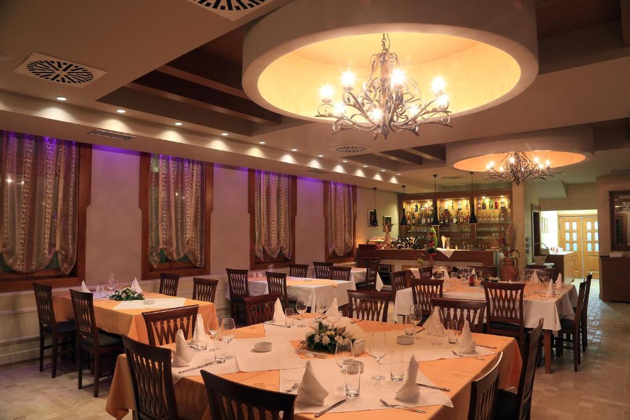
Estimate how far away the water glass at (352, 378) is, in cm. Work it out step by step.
Edge pixels: (354, 360), (350, 397)
Physical size parallel to the image plane ≈ 17.1 cm
Size in pixels = sqrt((354 - 350)^2 + (397 - 360)^2) = 37 px
Focal length ≈ 420 px
Distance from the camera = focal length * physical size / size in pixels = 420 * 17.1 / 37 = 194.1 cm
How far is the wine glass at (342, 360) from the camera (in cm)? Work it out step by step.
Edge pixels: (344, 338), (344, 393)
Physical size parallel to the image plane ≈ 27.6 cm
Size in pixels = 393 - 338 = 55 px
Distance from the camera = focal length * physical size / size in pixels = 420 * 27.6 / 55 = 210.8 cm
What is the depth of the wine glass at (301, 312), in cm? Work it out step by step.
Edge pixels: (301, 299), (300, 326)
Physical size parallel to the image plane ≈ 20.0 cm
Size in pixels = sqrt((301 - 300)^2 + (326 - 299)^2) = 27 px
Distance from the camera = focal length * physical size / size in pixels = 420 * 20.0 / 27 = 311.1 cm
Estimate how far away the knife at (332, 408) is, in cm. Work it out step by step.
Edge pixels: (314, 417), (347, 398)
Physical size parallel to the image plane ≈ 16.1 cm
Size in pixels = sqrt((347 - 314)^2 + (417 - 398)^2) = 38 px
Distance from the camera = focal length * physical size / size in pixels = 420 * 16.1 / 38 = 177.9 cm
